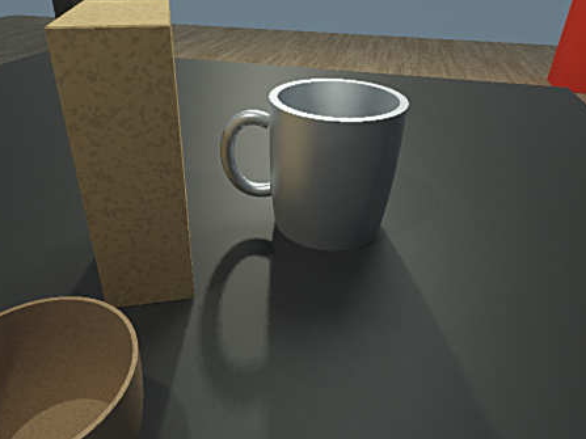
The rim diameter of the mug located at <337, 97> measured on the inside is 80mm.
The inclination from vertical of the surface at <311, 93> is 0°.
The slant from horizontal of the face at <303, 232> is 82°.
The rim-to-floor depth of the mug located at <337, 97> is 89mm.
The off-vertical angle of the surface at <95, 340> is 6°.
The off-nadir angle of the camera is 57°.
